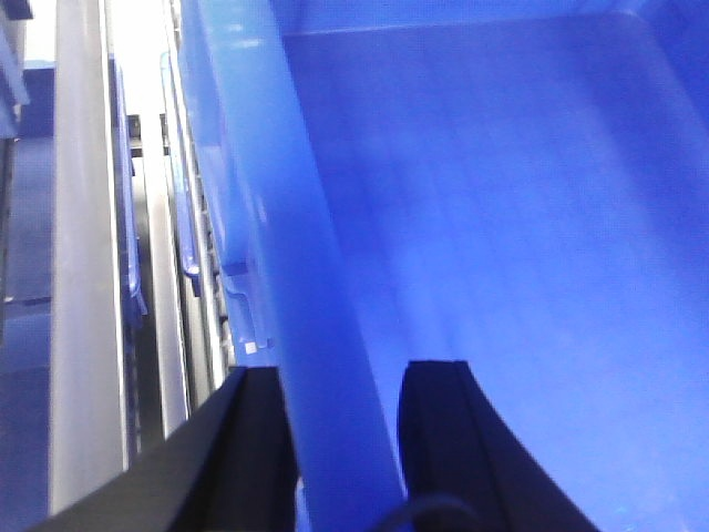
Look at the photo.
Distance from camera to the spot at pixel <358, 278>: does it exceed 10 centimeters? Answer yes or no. Yes.
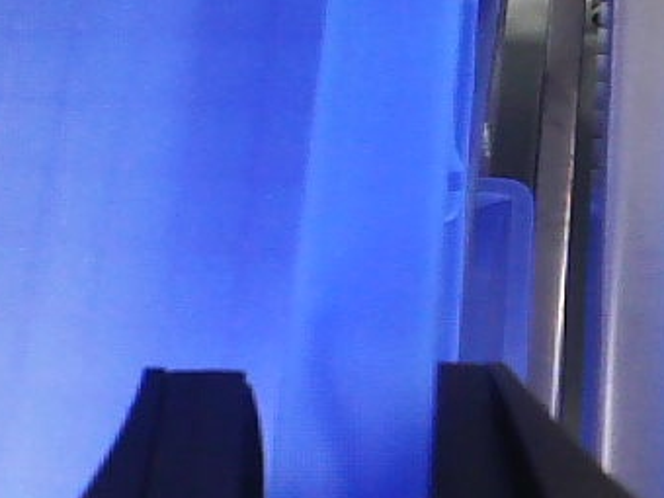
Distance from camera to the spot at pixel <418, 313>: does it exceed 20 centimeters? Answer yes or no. No.
